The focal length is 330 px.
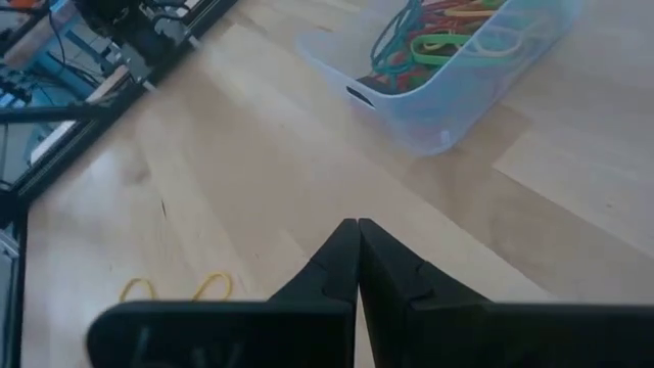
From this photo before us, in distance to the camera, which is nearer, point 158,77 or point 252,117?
point 252,117

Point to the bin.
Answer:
[449, 71]

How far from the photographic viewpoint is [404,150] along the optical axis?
0.27 metres

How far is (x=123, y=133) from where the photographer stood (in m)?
0.54

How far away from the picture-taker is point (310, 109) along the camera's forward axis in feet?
1.15

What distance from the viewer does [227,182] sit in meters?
0.35

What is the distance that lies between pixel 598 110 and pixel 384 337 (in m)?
0.23

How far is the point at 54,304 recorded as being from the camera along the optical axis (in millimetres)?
393

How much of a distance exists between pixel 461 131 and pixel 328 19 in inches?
10.19

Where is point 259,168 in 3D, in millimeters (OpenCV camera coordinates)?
(-68, -15, 342)

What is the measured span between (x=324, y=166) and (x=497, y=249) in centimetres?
15.6

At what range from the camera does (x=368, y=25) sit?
1.234 feet

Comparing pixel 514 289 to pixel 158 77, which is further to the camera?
pixel 158 77

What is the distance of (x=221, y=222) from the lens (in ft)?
1.08

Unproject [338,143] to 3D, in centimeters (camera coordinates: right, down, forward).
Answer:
(1.3, -3.6, 30.9)

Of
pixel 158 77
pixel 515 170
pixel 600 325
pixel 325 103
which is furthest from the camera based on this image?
pixel 158 77

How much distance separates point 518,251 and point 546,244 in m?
0.01

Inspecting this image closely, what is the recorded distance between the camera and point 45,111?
0.51m
